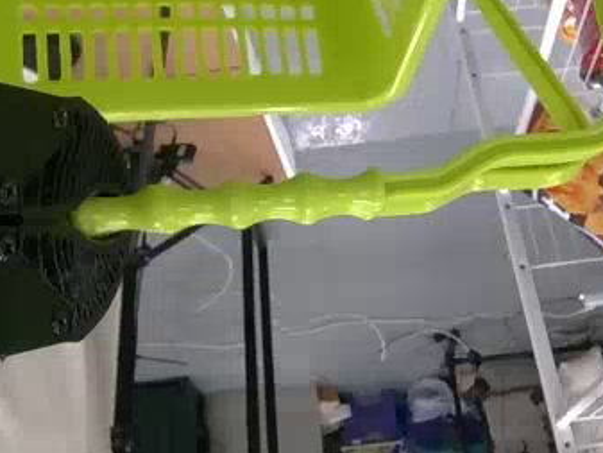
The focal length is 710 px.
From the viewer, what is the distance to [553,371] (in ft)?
2.290

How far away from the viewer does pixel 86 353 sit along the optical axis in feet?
4.039

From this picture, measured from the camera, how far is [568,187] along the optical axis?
65.1cm

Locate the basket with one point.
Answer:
(242,97)

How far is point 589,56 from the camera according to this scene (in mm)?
655
